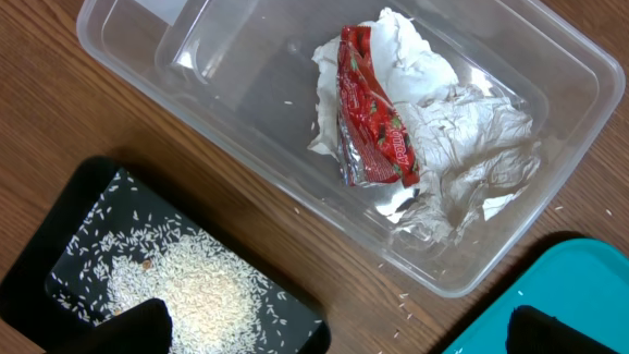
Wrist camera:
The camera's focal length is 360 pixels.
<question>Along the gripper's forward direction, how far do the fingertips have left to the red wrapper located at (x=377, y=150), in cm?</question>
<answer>19.5 cm</answer>
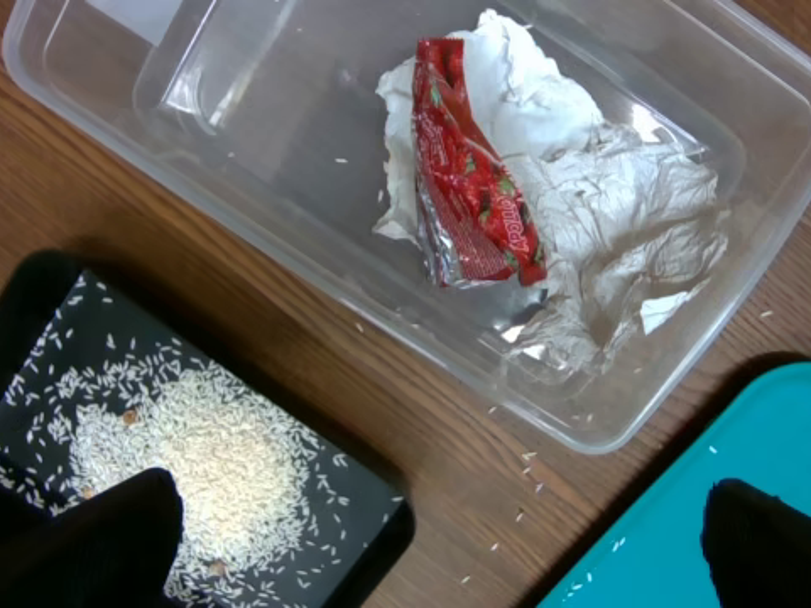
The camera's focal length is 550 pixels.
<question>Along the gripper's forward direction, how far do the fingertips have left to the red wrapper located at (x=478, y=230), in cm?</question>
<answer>19.9 cm</answer>
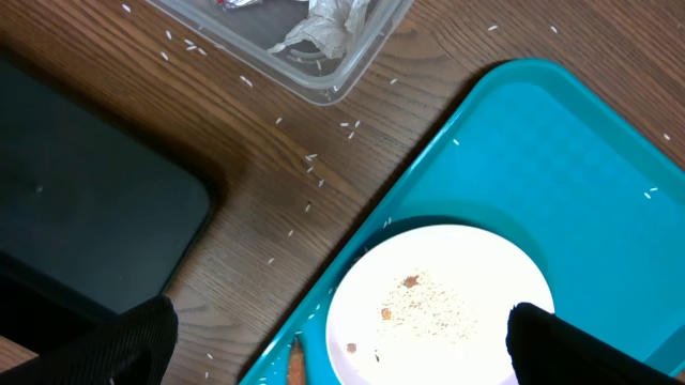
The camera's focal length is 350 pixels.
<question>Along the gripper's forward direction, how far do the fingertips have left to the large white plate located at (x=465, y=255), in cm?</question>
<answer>16.2 cm</answer>
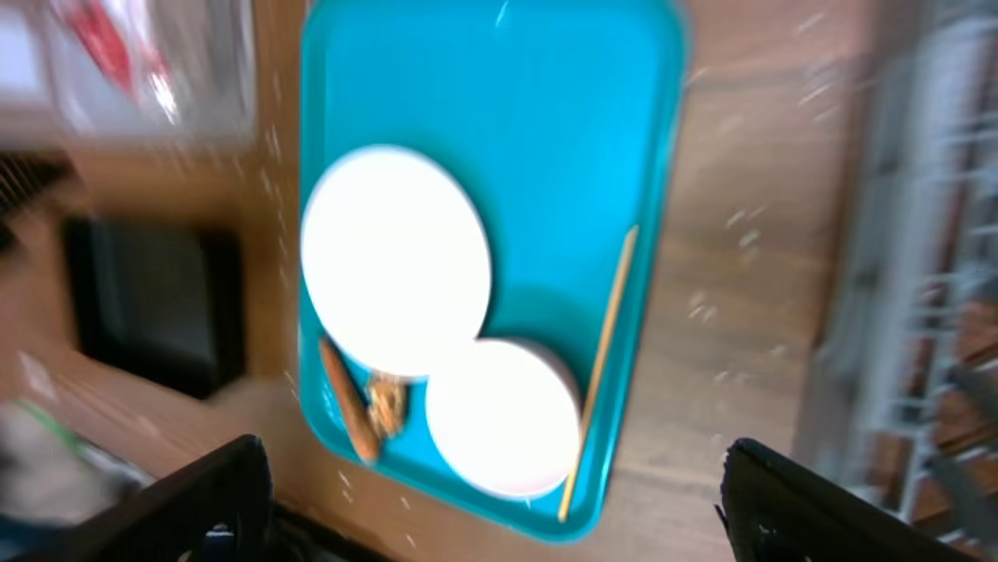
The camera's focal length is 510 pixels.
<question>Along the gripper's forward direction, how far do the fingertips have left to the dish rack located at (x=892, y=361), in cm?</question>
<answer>10.4 cm</answer>
